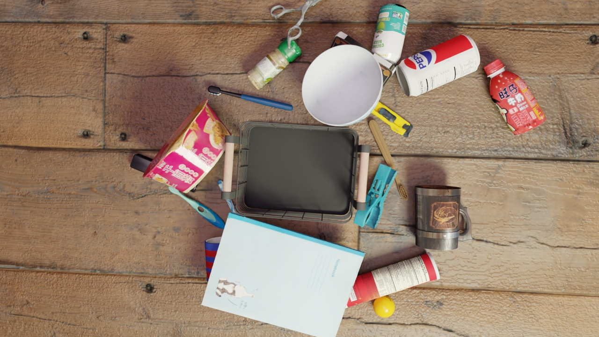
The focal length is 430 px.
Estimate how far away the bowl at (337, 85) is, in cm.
76.5
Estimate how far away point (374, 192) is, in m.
0.79
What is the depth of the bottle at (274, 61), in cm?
80.8
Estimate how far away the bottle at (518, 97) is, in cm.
77.3
